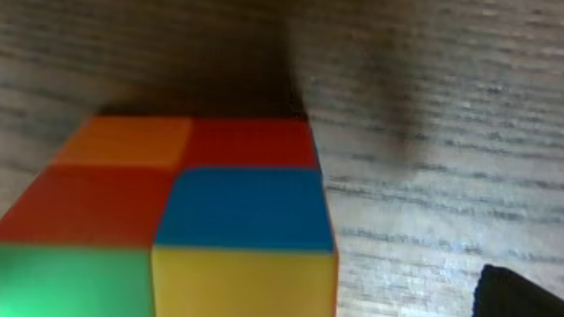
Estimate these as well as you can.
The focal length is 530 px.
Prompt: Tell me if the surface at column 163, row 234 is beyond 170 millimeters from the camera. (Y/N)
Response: N.

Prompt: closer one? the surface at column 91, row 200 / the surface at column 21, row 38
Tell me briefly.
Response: The surface at column 91, row 200 is nearer.

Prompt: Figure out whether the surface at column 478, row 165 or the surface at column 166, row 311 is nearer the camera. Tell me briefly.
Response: Closer: the surface at column 166, row 311

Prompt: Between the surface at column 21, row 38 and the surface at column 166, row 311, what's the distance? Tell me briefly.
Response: Around 69 millimeters, point to point.

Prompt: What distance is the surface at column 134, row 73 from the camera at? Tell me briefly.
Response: About 110 millimeters.

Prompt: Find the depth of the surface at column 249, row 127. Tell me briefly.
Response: Depth: 111 millimeters.

